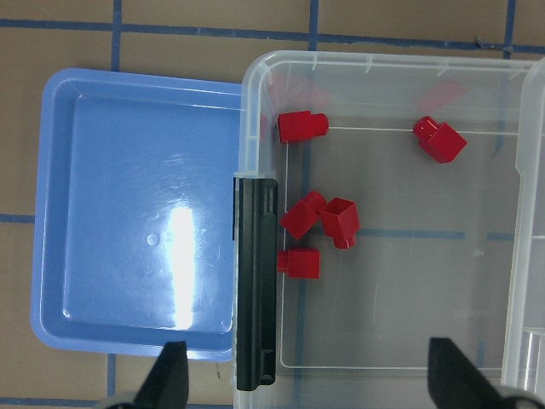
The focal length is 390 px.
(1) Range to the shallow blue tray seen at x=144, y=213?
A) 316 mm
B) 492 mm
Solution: B
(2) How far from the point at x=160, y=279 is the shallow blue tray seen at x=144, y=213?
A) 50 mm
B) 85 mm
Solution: B
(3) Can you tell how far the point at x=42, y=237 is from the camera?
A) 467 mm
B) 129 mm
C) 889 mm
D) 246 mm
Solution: A
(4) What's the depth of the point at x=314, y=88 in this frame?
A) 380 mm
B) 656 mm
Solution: A
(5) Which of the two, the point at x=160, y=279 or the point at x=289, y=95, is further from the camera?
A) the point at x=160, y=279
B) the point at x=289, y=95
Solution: A
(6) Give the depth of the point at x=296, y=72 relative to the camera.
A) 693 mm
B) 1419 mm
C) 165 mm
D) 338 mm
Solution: D
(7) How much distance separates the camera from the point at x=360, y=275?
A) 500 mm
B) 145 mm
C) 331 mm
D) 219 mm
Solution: A
